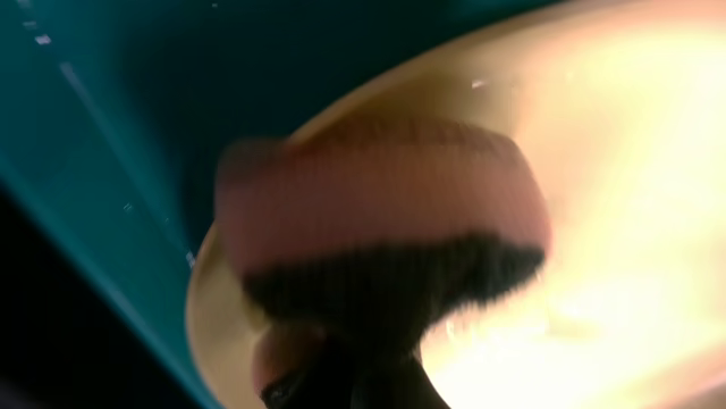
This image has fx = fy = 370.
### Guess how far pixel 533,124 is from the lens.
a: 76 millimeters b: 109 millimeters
a

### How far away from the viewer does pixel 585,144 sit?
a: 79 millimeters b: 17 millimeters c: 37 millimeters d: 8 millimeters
a

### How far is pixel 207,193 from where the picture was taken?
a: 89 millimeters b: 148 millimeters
a

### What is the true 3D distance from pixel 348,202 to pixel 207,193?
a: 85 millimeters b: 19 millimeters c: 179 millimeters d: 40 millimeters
d

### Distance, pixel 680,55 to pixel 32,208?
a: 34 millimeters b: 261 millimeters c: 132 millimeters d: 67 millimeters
c

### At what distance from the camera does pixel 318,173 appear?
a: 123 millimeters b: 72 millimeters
b

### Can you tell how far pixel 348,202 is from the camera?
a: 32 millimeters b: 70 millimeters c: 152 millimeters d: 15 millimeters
b

